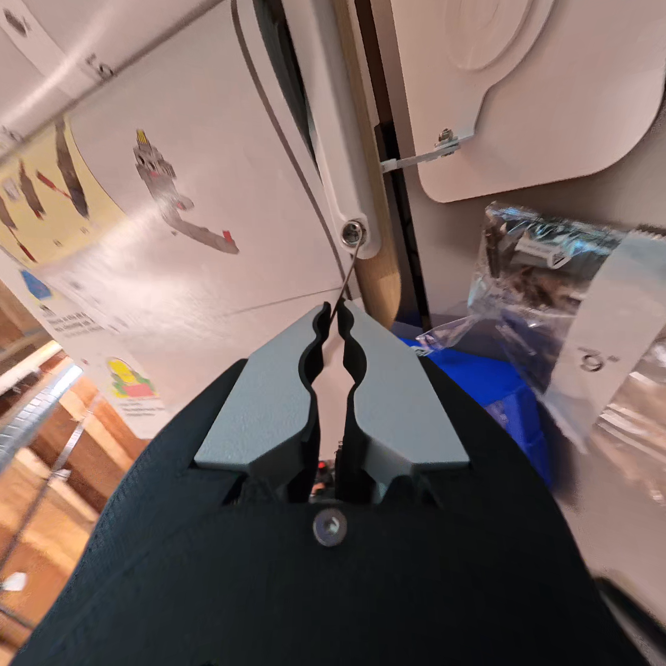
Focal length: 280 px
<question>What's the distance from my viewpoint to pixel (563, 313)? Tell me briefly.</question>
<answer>Depth: 8.2in.</answer>
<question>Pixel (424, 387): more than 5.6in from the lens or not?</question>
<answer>No.</answer>
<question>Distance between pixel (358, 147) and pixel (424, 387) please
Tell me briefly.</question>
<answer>The distance is about 3.6in.</answer>
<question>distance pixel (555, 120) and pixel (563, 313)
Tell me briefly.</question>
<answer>Estimated: 5.1in.</answer>
